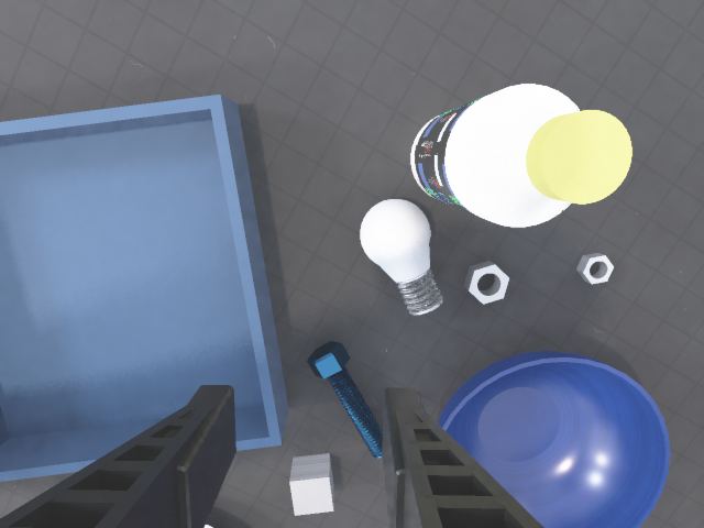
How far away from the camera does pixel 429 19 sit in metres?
0.309

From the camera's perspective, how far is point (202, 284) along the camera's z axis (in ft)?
1.112

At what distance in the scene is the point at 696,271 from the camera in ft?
1.155

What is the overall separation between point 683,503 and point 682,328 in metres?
0.155

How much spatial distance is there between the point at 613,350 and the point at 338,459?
0.227m

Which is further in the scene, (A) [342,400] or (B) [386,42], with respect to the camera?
(A) [342,400]

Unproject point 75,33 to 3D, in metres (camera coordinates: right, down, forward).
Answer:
(-0.176, -0.146, 0.304)

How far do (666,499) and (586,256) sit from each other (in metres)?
0.226

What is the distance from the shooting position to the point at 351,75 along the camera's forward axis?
31.5 centimetres

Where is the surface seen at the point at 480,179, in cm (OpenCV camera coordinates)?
(5.3, -3.5, 19.7)

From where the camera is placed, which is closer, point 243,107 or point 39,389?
point 243,107

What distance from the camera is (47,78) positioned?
30.9 centimetres

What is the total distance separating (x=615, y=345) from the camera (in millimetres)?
363

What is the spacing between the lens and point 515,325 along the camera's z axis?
0.357 metres

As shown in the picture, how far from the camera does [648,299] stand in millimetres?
356

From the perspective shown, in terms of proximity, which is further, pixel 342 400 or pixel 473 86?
pixel 342 400

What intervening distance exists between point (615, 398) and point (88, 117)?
38.7 cm

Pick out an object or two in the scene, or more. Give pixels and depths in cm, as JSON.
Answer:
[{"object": "cube", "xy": [311, 484], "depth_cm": 34.7}, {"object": "bulb", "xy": [403, 251], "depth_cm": 29.6}, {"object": "bottle", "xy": [506, 155], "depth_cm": 18.1}, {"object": "bolt", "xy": [348, 392], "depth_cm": 34.3}, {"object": "bowl", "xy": [564, 438], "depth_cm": 37.3}, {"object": "tray", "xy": [129, 282], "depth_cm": 33.7}]
